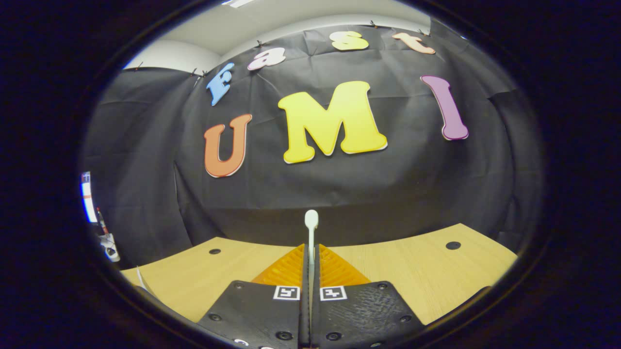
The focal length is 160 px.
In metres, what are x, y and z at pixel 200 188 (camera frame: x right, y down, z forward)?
(-0.552, 0.055, 0.617)

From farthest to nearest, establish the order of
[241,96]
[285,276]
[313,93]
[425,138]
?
[241,96] → [313,93] → [425,138] → [285,276]

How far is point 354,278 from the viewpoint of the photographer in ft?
0.270

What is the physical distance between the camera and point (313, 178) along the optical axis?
0.497 m

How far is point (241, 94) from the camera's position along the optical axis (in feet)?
1.953

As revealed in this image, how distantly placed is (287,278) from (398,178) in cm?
43.9

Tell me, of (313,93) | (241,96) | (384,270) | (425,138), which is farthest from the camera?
(241,96)

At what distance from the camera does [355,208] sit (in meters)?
0.455

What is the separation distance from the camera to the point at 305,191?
49.8 cm

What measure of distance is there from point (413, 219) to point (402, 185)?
0.135 meters

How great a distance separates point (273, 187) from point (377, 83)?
1.909ft

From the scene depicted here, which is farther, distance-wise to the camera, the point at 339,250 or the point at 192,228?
the point at 192,228

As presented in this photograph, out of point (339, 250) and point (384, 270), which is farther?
point (339, 250)

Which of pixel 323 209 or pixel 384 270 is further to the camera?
pixel 323 209

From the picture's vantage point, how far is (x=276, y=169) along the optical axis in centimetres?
53.1

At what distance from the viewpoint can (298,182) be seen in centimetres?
50.9

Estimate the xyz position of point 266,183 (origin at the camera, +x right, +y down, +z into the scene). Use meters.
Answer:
(-0.165, 0.020, 0.532)

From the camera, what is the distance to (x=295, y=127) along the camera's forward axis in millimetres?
525

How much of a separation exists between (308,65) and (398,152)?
57.2cm

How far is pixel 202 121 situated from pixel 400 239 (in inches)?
44.29

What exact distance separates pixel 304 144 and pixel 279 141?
0.323ft

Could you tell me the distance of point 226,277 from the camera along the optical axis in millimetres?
297

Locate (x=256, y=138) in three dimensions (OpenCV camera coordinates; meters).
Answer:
(-0.218, -0.180, 0.560)
